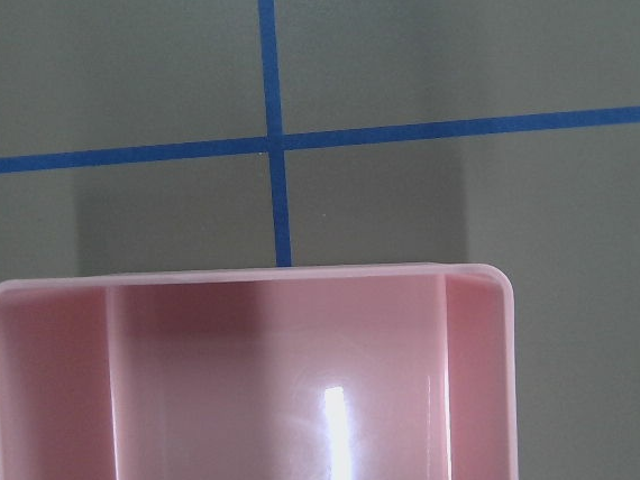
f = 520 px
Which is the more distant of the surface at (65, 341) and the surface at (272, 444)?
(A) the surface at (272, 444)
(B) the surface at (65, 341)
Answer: (A)
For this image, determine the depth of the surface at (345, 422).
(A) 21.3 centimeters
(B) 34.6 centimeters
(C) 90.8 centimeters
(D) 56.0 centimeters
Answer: (B)
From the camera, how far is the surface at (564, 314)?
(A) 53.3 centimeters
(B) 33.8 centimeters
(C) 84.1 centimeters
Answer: (B)
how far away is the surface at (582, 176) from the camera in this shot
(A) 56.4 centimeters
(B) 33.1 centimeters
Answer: (B)
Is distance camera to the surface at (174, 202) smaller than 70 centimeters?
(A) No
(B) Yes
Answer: (B)
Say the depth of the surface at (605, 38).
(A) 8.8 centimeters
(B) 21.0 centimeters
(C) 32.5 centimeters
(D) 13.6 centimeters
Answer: (C)
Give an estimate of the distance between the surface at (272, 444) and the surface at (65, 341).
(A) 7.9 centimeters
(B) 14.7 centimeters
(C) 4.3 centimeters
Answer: (B)
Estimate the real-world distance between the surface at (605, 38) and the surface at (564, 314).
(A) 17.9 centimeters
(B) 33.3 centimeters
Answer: (A)
